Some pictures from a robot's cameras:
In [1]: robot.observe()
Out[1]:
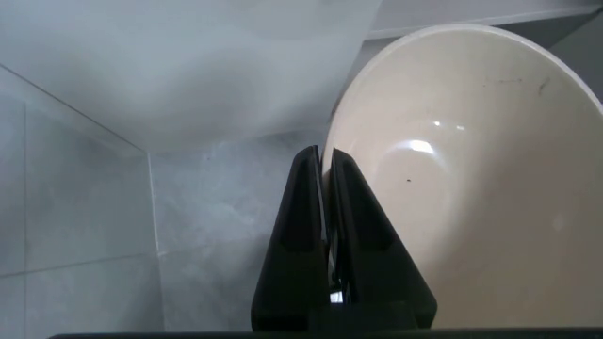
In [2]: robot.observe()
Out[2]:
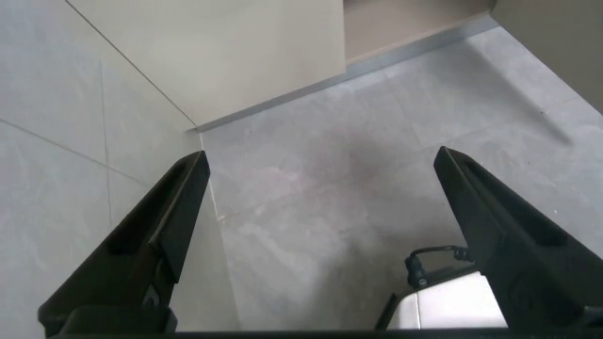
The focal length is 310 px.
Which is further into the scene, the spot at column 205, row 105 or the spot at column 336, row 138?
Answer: spot at column 336, row 138
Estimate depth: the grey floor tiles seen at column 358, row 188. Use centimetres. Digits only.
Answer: 73.8
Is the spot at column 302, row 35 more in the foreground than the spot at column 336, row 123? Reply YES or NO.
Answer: YES
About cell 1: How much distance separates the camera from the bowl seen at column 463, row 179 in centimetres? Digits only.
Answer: 17.7
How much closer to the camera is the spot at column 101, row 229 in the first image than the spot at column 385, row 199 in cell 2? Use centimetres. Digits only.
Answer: 23.6
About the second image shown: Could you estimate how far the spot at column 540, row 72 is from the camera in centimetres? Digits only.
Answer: 76.7
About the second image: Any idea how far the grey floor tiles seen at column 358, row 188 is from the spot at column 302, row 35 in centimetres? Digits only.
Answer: 36.2
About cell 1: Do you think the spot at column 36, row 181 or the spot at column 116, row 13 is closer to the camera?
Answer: spot at column 116, row 13
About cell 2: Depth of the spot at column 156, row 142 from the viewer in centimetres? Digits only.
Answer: 60.9
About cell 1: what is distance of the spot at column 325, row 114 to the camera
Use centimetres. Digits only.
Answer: 64.3
